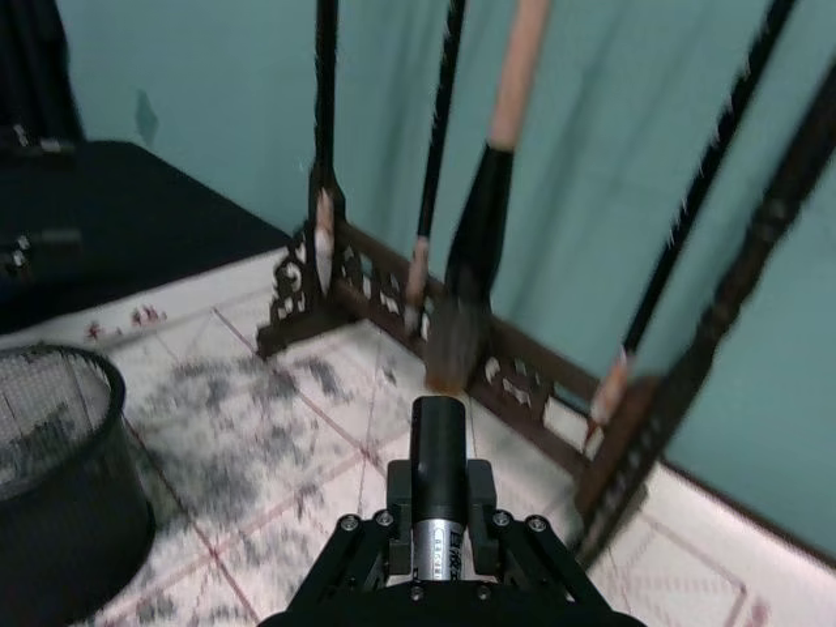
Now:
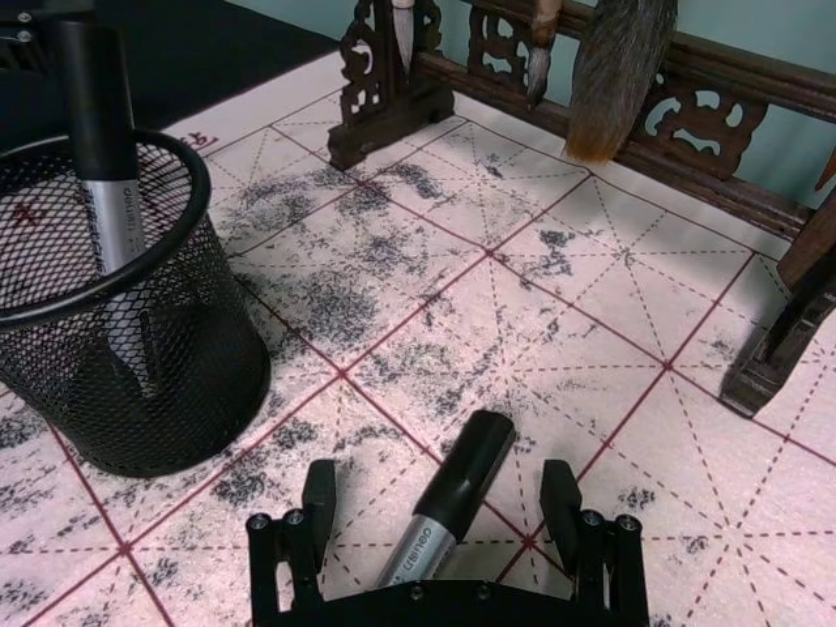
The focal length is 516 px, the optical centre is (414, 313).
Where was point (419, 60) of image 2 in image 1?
[336, 285]
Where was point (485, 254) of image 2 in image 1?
[362, 454]
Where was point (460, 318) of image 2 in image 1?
[327, 511]
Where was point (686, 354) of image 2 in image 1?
hidden
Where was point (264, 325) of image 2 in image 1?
[159, 501]
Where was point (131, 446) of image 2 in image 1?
out of view
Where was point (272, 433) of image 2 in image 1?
[136, 606]
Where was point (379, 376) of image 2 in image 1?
[245, 560]
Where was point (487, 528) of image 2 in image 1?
out of view
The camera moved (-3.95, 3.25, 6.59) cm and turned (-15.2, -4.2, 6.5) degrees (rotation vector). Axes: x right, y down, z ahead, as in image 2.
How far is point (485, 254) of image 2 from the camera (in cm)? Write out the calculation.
In image 1: (362, 454)
Lens distortion: small
Corrected for the turn = (362, 454) rotated by (15.2, 4.2, -6.5) degrees = (409, 316)
Disparity in x = 409 - 485 = -76 px
Pixels from centre = 409 - 414 = -5 px
Depth = (focal length * move right - pixels from centre * move ahead) / disparity = (516 * (-3.95) - (-5) * 6.59) / (-76) = (-2038.2 - (-32.95)) / (-76) = -2005.25 / (-76) = 26.4 cm
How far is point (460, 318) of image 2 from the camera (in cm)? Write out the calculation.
In image 1: (327, 511)
Lens distortion: small
Corrected for the turn = (327, 511) rotated by (15.2, 4.2, -6.5) degrees = (384, 370)
Disparity in x = 384 - 460 = -76 px
Pixels from centre = 384 - 414 = -30 px
Depth = (focal length * move right - pixels from centre * move ahead) / disparity = (516 * (-3.95) - (-30) * 6.59) / (-76) = (-2038.2 - (-197.7)) / (-76) = -1840.5 / (-76) = 24.2 cm
